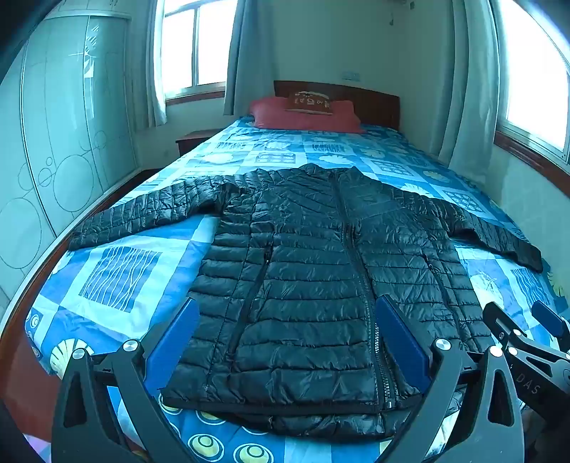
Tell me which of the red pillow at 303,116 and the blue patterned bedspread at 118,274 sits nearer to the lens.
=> blue patterned bedspread
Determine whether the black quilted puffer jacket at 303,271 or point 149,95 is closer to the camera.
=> black quilted puffer jacket at 303,271
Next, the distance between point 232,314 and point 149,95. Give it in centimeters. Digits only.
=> 235.5
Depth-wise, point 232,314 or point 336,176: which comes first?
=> point 232,314
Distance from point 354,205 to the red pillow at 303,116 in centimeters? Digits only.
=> 117.3
